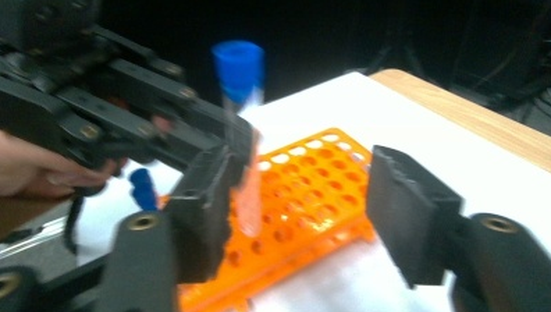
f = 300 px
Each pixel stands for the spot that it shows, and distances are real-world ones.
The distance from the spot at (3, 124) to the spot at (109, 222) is 0.24 m.
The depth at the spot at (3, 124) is 0.15 m.
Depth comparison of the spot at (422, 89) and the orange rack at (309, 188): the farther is the spot at (422, 89).
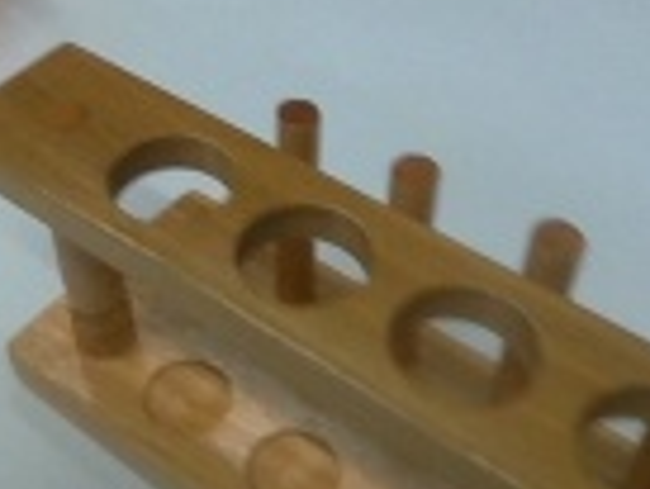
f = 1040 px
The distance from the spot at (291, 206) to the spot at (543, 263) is 0.05 m.
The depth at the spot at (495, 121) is 0.32 m.
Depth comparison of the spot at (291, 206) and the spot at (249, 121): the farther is the spot at (249, 121).
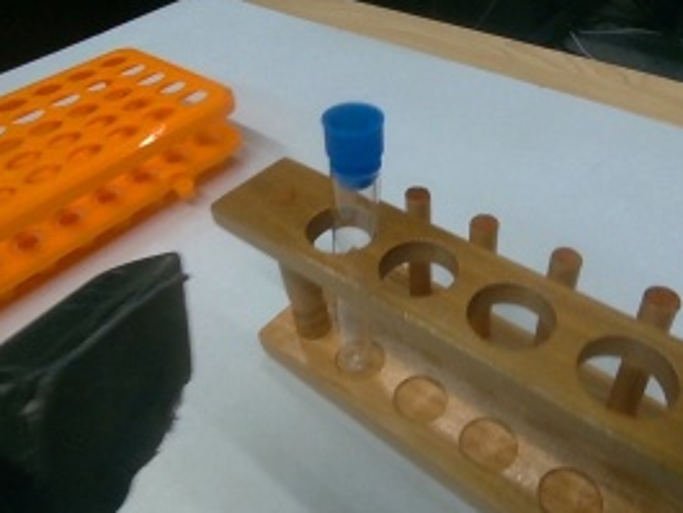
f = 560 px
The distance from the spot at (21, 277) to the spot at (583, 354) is 0.26 m.
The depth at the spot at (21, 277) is 0.29 m.
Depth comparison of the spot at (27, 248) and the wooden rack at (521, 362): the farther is the spot at (27, 248).
